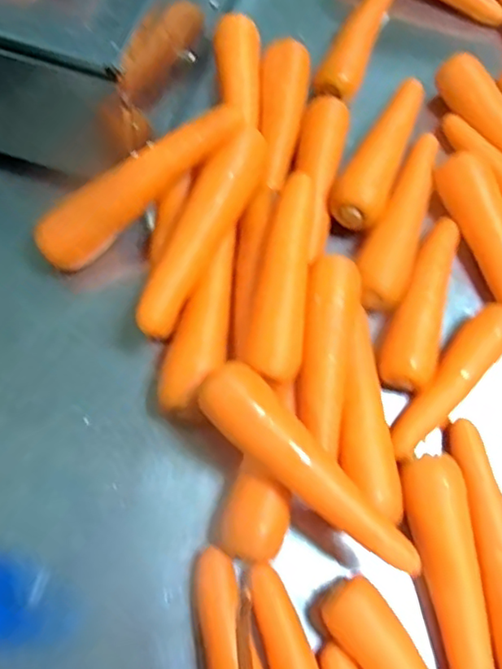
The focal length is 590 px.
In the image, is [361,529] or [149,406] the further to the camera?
[149,406]

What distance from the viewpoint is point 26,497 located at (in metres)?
0.445

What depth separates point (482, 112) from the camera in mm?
575

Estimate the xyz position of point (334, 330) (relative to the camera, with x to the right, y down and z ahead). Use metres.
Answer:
(0.065, -0.003, 0.453)

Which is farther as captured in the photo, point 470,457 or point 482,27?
point 482,27

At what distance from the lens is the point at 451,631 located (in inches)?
16.45

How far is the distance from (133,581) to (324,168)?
377 millimetres

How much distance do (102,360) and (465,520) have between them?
1.009 ft

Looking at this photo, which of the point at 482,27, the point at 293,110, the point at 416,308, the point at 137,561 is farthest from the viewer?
the point at 482,27

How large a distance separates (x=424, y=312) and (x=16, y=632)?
1.250 ft

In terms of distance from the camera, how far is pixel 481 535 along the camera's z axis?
43.0 centimetres

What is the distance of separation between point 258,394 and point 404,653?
197 millimetres

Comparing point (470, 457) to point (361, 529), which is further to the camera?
point (470, 457)

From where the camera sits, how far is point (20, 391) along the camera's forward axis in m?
0.488

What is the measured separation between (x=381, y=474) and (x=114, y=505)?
20.2cm

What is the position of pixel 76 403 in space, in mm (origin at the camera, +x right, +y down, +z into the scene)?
(-140, 55, 481)

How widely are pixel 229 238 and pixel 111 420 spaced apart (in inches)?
6.97

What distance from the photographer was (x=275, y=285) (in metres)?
0.449

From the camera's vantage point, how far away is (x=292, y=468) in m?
0.400

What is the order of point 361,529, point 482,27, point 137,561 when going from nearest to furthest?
point 361,529
point 137,561
point 482,27

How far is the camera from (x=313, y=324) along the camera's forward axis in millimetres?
449

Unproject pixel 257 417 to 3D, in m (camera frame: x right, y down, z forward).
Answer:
(0.005, 0.056, 0.405)

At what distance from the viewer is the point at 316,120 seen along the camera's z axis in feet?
1.793
